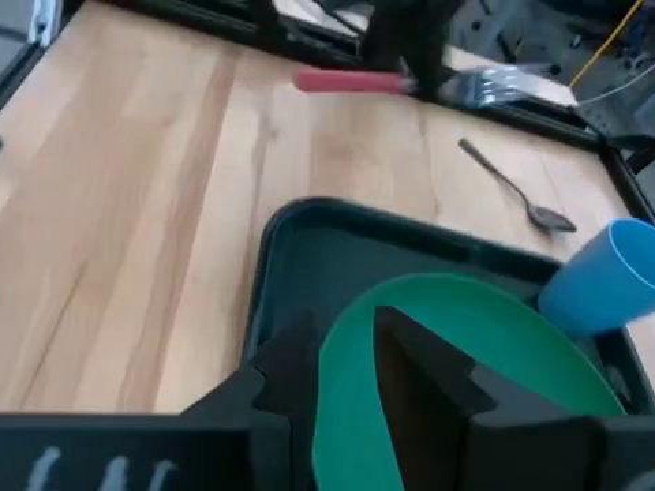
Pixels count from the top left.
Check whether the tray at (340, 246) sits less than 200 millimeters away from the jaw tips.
no
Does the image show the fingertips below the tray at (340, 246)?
Yes.
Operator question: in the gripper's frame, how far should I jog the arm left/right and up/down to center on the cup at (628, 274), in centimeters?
To line the gripper up with the cup at (628, 274) in its own frame, it should move 23.6 centimeters to the right and 8.0 centimeters down.
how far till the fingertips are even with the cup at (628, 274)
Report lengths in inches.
The fingertips would come level with the cup at (628, 274) after a forward move of 8.1 inches.
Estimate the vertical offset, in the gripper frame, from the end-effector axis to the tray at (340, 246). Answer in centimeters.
The up/down offset of the tray at (340, 246) from the tool axis, in gripper coordinates, is 8.0 centimeters down.
